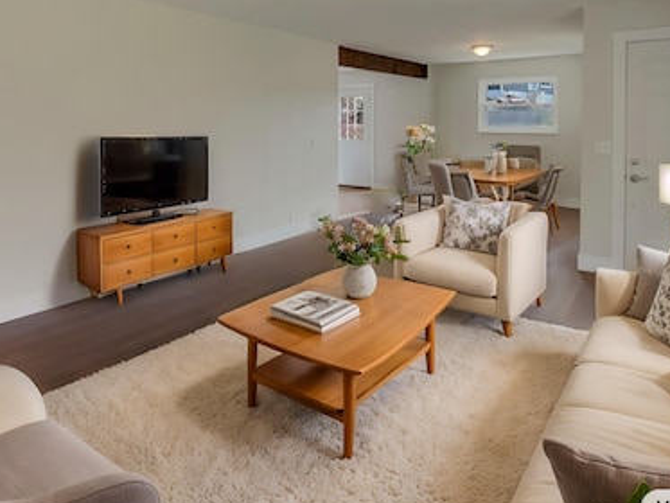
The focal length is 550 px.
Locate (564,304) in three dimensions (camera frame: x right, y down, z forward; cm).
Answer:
(168, 37, 440)

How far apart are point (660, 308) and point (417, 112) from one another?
7819mm

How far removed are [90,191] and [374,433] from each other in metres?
2.95

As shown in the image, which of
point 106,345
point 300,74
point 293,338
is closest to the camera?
point 293,338

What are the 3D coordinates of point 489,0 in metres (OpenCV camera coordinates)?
(1.32, -2.18, 4.77)

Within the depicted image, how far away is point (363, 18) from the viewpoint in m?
5.42

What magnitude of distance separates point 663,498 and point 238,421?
6.35 ft

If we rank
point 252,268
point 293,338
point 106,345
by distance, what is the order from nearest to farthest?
1. point 293,338
2. point 106,345
3. point 252,268

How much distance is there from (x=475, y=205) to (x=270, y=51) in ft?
9.87

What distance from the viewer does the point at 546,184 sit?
6.97m

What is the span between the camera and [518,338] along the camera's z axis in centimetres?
364

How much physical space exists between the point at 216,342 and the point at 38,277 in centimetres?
155

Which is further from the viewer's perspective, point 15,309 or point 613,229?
point 613,229

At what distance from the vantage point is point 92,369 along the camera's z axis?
304cm

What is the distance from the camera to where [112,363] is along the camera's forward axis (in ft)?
10.2

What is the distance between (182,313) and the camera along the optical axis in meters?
3.98

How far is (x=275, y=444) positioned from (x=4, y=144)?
2766 mm

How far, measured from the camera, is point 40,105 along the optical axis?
3.69 metres

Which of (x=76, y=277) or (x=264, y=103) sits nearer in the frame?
(x=76, y=277)

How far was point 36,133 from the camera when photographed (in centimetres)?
371

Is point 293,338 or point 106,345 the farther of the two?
point 106,345

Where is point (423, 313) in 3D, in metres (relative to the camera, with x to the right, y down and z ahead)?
(0.42, 0.30, 2.86)

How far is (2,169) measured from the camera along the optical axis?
140 inches
